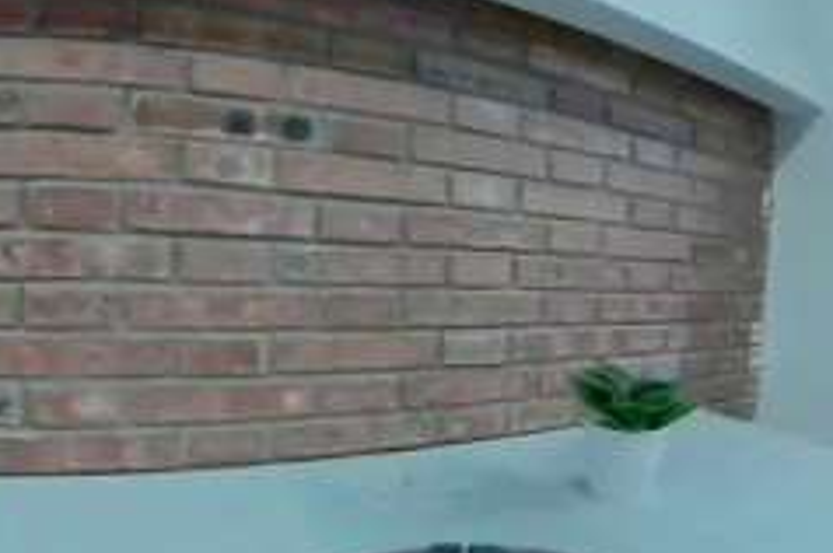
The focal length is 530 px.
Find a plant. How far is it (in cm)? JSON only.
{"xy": [617, 400], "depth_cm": 59.6}
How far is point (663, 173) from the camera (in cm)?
94.9
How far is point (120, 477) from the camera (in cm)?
55.9
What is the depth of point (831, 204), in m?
1.017
